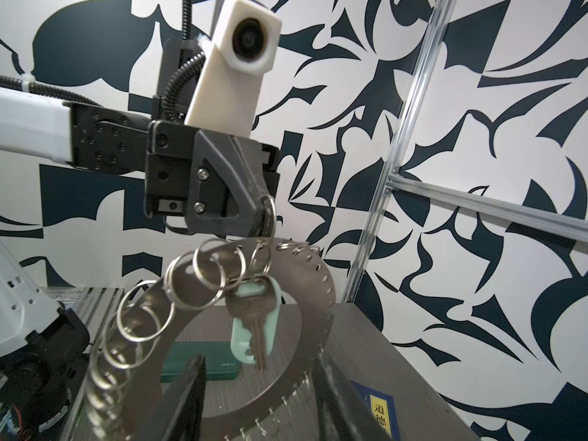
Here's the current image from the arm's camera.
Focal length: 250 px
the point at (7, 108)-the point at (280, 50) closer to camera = the point at (7, 108)
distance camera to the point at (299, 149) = 27 inches
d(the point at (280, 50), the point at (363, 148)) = 14 inches
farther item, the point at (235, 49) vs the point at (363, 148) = the point at (363, 148)
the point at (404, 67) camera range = 29 inches
